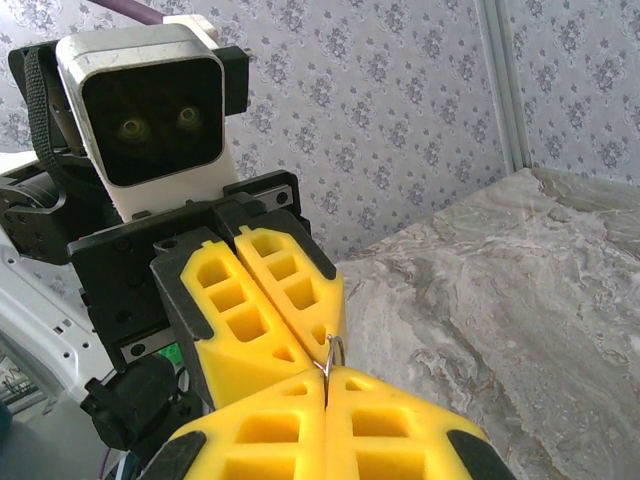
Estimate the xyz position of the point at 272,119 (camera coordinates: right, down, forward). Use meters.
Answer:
(-0.086, -0.213, 0.687)

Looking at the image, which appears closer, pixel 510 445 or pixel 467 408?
pixel 510 445

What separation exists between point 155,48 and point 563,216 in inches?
25.42

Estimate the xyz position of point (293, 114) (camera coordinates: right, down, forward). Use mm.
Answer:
(-50, -224, 695)

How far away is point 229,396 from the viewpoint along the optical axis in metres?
0.116

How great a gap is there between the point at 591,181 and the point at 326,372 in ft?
2.443

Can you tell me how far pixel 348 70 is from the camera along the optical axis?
697 mm

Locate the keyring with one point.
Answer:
[335,352]

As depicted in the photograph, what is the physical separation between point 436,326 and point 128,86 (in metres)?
0.465

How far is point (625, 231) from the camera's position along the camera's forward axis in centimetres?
52.0

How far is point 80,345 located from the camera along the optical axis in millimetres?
395

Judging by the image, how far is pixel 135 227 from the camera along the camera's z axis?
0.142 meters

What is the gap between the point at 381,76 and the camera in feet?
2.352

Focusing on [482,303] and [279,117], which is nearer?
[482,303]

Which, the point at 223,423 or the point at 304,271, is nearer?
the point at 223,423

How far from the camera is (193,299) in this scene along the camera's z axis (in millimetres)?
121

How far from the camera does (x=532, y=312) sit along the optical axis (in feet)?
1.515

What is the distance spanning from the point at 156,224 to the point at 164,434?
15.08 inches
